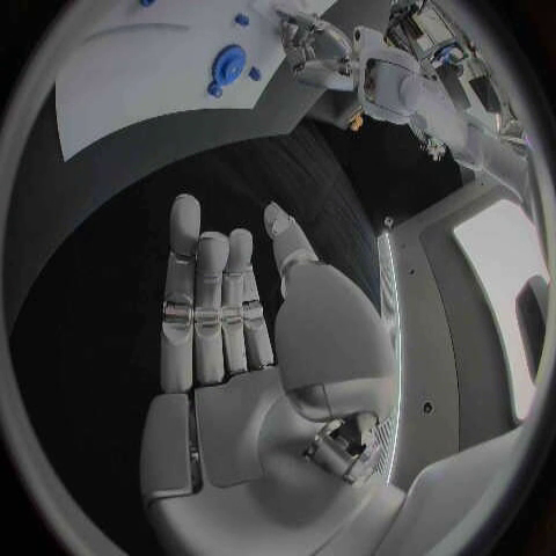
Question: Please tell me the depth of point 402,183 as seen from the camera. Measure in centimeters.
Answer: About 179.6 cm.

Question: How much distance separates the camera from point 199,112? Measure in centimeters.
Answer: About 20.7 cm.

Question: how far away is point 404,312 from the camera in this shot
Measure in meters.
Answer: About 1.613 m.

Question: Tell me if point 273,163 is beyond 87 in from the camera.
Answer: No.

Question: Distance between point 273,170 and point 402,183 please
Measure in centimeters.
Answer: About 229.2 cm.

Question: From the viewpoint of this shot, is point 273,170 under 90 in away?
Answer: Yes.

